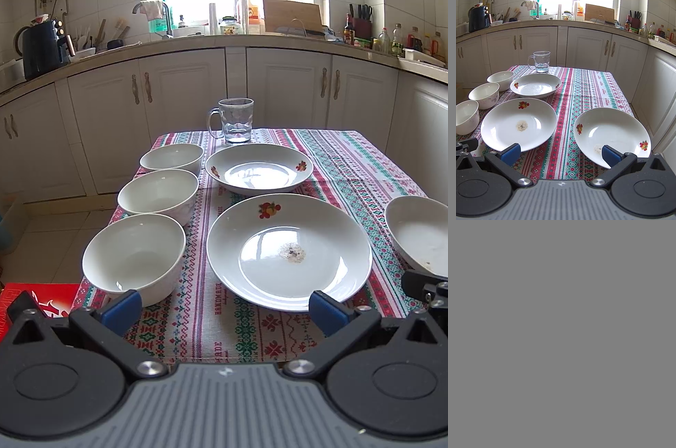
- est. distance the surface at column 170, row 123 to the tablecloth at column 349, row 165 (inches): 34.0
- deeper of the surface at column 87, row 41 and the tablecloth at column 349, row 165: surface at column 87, row 41
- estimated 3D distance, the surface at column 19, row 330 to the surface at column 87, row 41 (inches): 66.9
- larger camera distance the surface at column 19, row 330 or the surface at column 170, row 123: surface at column 170, row 123
